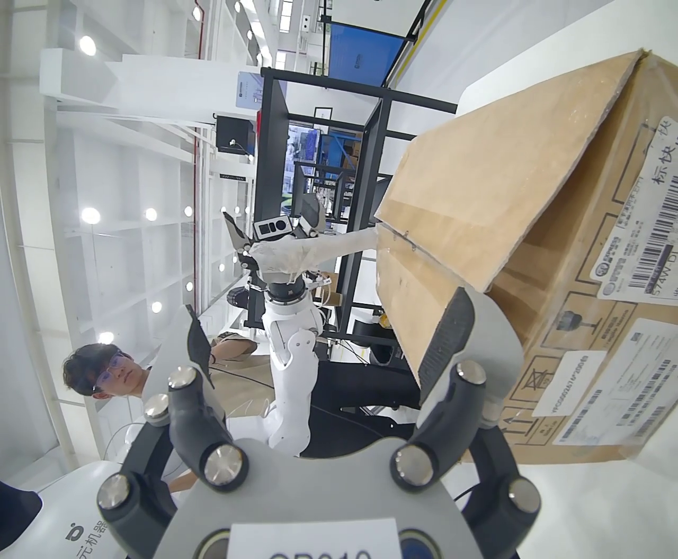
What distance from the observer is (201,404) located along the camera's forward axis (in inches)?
2.71

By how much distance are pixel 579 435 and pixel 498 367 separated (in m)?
0.170

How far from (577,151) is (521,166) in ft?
0.104

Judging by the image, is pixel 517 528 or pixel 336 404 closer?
pixel 517 528

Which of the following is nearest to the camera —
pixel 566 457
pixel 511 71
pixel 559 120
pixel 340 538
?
pixel 340 538

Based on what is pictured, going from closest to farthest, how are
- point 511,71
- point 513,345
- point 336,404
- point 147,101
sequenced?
point 513,345, point 511,71, point 336,404, point 147,101

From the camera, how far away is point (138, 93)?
9.958 feet

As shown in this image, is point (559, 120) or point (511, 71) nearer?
point (559, 120)

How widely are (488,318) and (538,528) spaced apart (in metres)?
0.359

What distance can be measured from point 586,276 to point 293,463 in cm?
15.5

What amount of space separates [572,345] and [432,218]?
127mm

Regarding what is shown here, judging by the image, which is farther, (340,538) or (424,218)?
(424,218)

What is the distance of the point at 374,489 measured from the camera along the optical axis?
59 millimetres

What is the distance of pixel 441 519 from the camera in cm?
5.6

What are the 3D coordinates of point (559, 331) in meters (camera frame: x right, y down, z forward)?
(0.123, 0.026, 0.130)

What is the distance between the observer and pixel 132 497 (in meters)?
0.063

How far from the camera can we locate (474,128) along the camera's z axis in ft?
0.633

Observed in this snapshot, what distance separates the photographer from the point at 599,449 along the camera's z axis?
16.7cm

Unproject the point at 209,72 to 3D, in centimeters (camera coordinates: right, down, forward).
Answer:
(-144.2, -251.9, 286.7)

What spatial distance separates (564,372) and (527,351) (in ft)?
0.107

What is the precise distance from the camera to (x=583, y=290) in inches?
4.75

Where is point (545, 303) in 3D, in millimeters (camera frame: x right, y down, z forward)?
(111, 11, 125)

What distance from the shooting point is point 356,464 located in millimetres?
62
